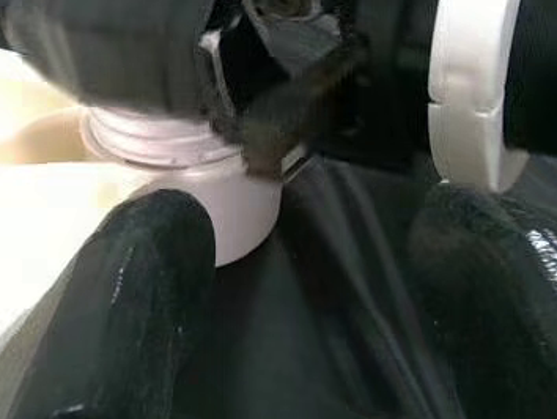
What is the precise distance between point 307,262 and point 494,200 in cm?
7.3

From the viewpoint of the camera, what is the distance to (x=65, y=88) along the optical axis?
0.12 m

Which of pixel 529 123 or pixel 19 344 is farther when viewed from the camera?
pixel 529 123

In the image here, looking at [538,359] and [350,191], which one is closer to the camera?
[538,359]

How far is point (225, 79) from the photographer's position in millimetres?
101

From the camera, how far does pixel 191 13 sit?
10.0 cm

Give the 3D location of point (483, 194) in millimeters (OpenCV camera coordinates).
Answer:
(30, -2, 95)

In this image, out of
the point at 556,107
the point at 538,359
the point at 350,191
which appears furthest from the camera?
the point at 350,191

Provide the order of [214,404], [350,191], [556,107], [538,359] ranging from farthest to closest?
1. [350,191]
2. [214,404]
3. [556,107]
4. [538,359]

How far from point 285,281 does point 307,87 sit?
6.3cm

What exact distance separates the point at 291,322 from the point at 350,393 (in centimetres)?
2.1

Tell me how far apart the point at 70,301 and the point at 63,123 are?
3.96 inches

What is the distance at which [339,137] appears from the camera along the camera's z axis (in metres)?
0.12

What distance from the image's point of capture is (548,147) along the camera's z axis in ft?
0.34

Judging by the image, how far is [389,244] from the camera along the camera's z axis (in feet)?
0.54

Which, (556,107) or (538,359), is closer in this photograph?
(538,359)

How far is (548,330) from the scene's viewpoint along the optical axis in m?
0.06

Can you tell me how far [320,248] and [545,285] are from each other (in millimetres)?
96

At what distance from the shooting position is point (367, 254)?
161mm

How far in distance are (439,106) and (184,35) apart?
0.135ft

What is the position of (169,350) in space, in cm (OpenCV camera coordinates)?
(-1.3, 1.6, 7.4)

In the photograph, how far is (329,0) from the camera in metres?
0.10

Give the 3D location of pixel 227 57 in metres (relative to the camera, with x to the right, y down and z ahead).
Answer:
(-0.008, -0.024, 0.101)
